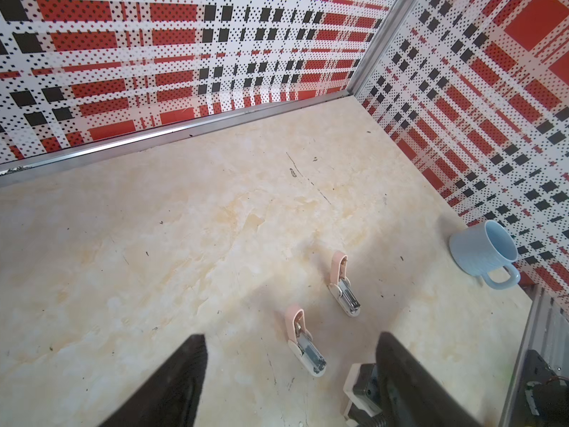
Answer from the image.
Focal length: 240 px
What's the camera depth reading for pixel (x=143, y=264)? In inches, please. about 13.4 in
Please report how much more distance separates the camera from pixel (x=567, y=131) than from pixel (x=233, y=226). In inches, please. about 2.9 in
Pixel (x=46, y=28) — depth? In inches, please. about 11.1 in
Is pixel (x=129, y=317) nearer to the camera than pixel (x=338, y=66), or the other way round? pixel (x=129, y=317)
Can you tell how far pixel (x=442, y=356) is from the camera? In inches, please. about 17.0 in
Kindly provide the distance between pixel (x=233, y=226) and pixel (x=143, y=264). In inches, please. about 5.5 in
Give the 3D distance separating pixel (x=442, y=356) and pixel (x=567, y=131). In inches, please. about 20.0 in
